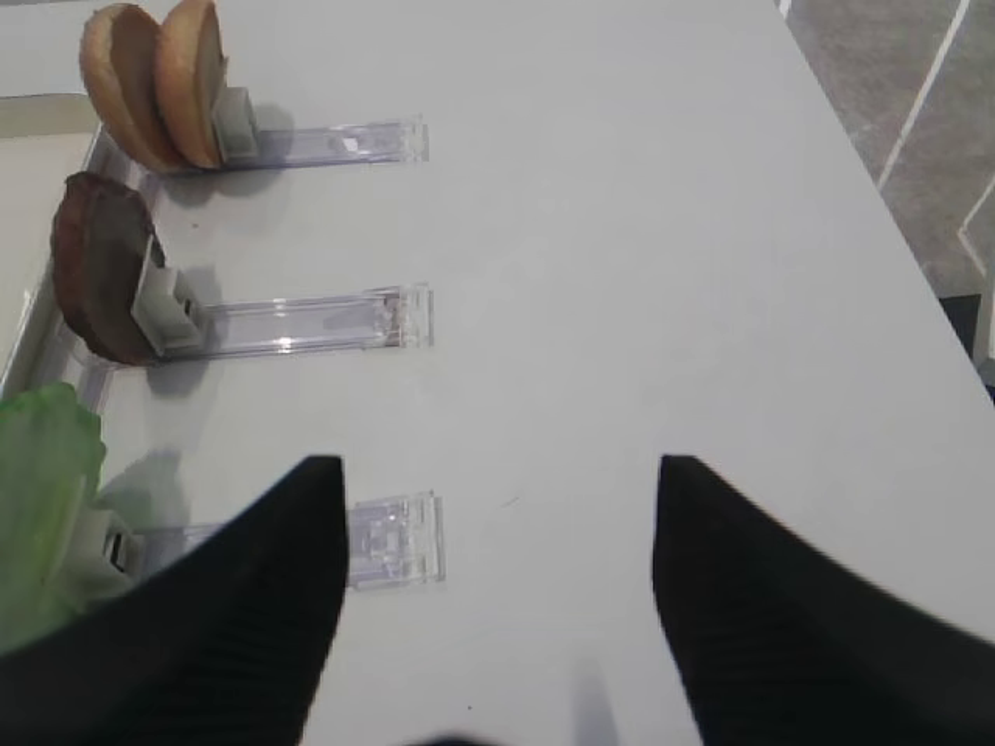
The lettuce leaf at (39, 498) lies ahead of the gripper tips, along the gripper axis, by 11.0 cm.
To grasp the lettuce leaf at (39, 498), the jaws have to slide left.
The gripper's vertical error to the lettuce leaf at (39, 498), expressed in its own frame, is 6.8 cm down.
